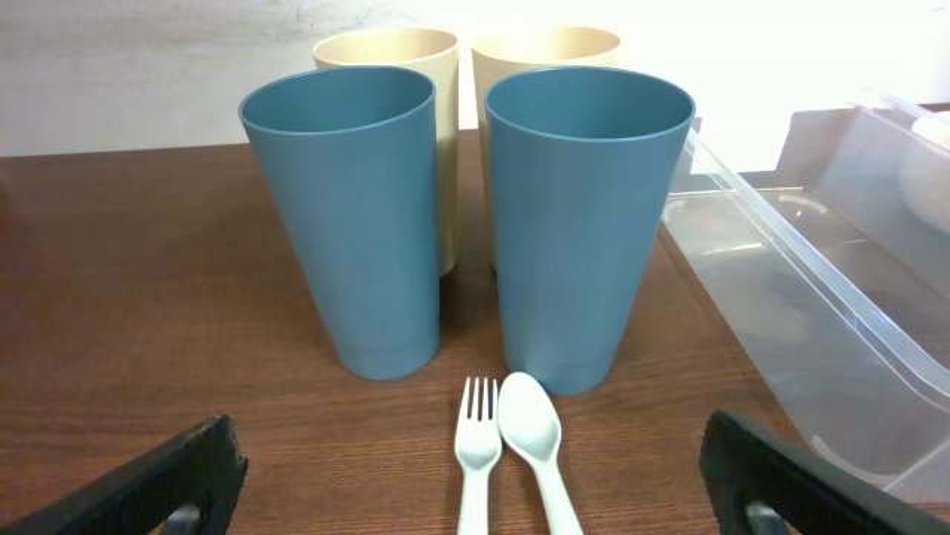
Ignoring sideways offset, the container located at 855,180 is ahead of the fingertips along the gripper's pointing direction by 12in.
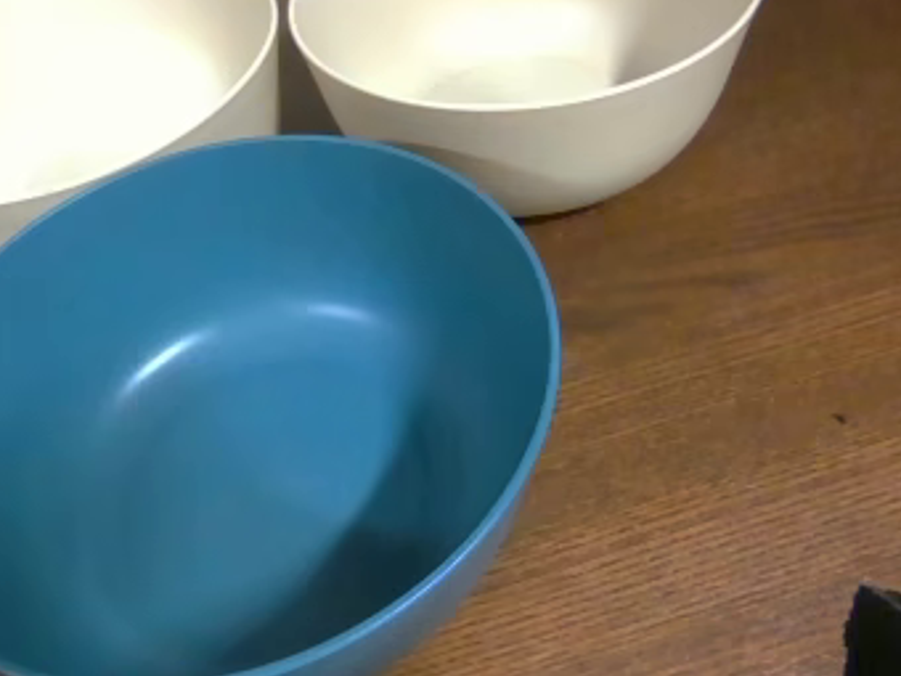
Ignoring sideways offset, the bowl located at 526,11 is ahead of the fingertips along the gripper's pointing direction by 13in.
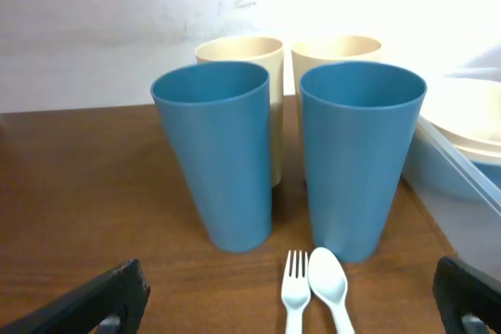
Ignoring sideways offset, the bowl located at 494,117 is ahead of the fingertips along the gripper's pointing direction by 13in.
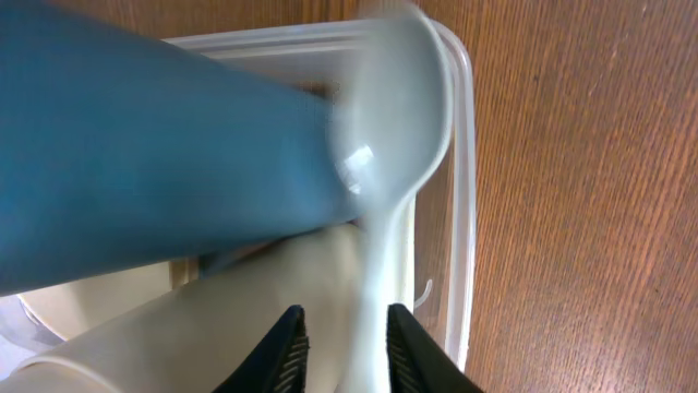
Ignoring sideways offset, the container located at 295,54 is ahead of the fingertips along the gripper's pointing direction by 7in.
